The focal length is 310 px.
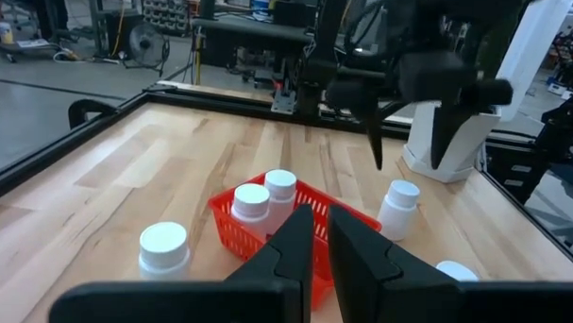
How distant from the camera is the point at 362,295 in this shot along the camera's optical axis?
0.066 m

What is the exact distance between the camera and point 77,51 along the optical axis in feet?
12.777

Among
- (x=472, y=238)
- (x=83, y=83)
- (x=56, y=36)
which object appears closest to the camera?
(x=472, y=238)

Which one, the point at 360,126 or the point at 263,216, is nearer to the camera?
the point at 263,216

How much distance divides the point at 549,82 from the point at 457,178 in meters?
5.224

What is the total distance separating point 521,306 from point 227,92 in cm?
80.6

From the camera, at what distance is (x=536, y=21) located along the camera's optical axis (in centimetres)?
320.5

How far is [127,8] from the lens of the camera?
398.8 cm

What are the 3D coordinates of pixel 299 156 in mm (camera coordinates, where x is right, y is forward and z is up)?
(25, 564, 9)

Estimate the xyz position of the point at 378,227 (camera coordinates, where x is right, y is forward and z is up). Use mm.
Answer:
(96, 317, -69)

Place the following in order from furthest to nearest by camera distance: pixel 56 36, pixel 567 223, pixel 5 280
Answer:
pixel 56 36, pixel 567 223, pixel 5 280

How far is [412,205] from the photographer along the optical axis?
1.197ft

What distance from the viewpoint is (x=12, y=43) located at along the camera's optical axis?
3.502 meters

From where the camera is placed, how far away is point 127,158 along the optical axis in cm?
47.5

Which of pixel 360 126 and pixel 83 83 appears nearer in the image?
pixel 360 126

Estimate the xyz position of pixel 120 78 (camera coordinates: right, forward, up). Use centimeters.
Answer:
(-190.9, 354.4, 95.0)

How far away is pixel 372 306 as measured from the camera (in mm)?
61

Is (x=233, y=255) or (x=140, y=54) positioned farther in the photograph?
(x=140, y=54)

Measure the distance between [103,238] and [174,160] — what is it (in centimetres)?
18.3

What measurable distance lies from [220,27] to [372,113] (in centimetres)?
84.3

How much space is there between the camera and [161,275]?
240 millimetres

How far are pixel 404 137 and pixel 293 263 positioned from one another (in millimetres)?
700

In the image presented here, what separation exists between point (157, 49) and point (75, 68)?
3.099 feet
